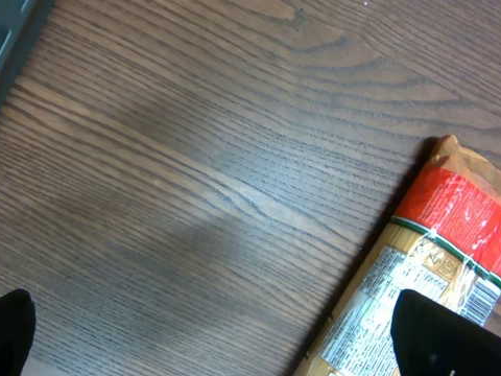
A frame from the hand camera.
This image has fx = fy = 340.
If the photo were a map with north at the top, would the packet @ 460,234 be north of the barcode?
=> yes
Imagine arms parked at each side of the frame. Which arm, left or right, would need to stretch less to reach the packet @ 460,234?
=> right
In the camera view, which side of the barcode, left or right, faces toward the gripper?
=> left
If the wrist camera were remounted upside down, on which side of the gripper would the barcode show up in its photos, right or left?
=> left
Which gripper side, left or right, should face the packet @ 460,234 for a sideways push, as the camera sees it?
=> right
